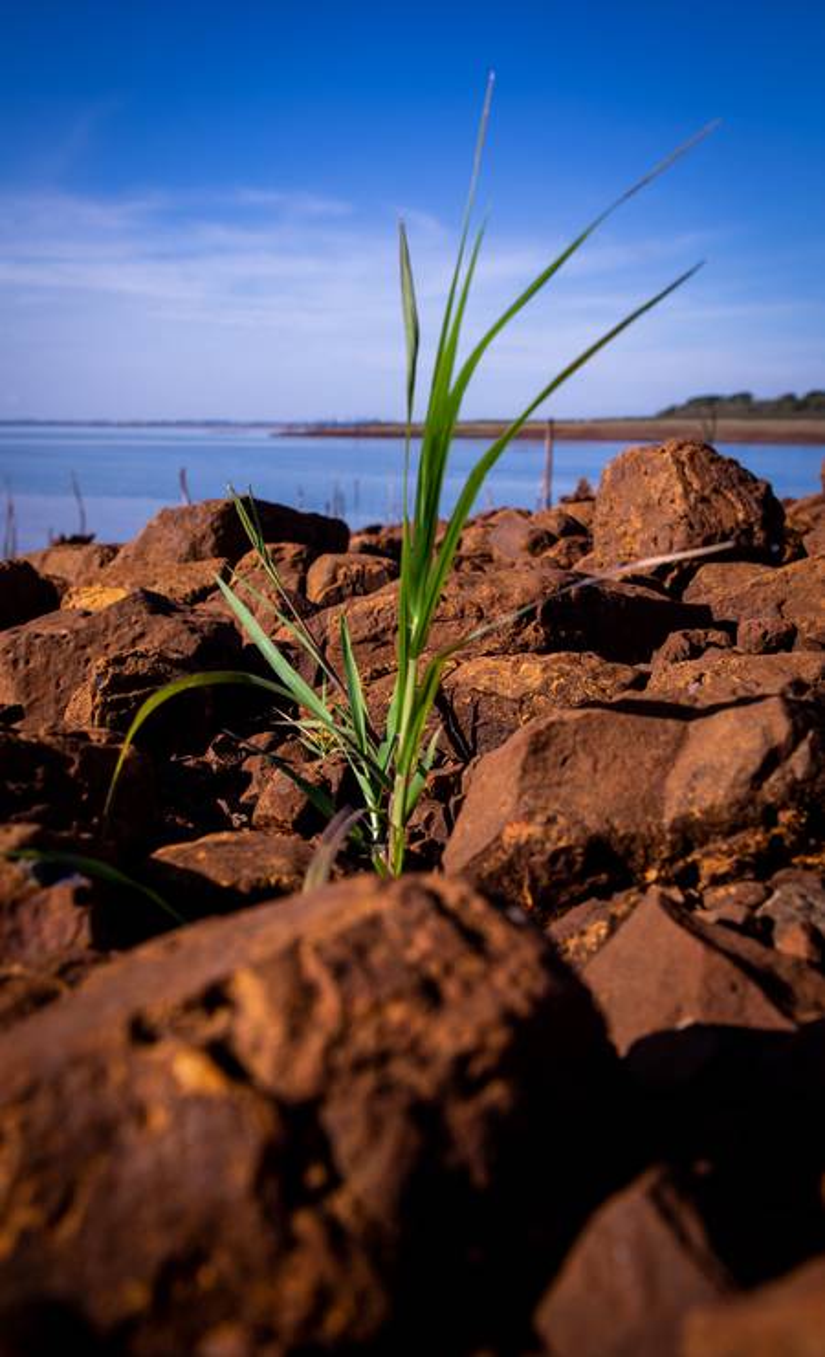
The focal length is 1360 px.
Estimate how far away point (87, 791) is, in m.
0.827
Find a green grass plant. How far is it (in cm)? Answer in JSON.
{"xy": [422, 562], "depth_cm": 77.1}
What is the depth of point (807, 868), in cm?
78.4
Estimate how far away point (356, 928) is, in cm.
53.3
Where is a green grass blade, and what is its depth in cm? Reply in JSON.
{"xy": [505, 441], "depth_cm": 71.6}
